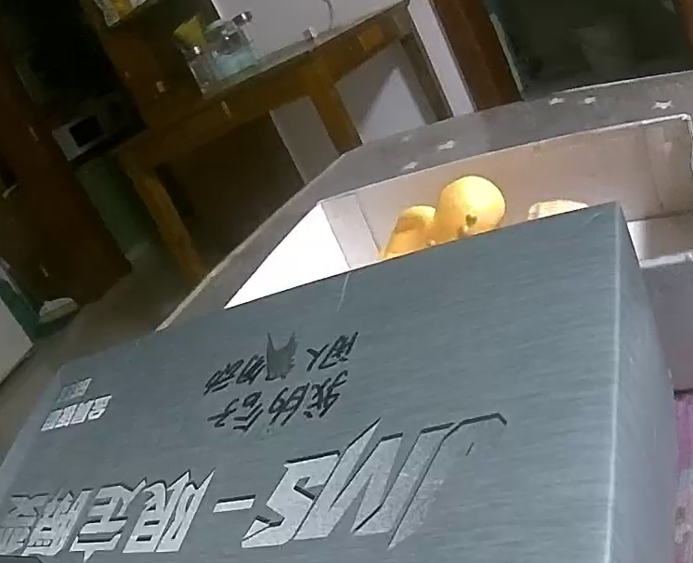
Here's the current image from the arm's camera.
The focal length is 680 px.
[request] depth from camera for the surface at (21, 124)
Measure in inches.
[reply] 140 in from the camera.
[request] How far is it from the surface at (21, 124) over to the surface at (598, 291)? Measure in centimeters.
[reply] That's roughly 402 cm.
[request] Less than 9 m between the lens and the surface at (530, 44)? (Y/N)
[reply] Y
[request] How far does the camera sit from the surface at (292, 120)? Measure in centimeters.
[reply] Looks like 279 cm.
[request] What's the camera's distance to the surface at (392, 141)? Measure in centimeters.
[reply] Somewhere near 91 cm.
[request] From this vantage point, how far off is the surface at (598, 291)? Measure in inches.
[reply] Approximately 6 in.
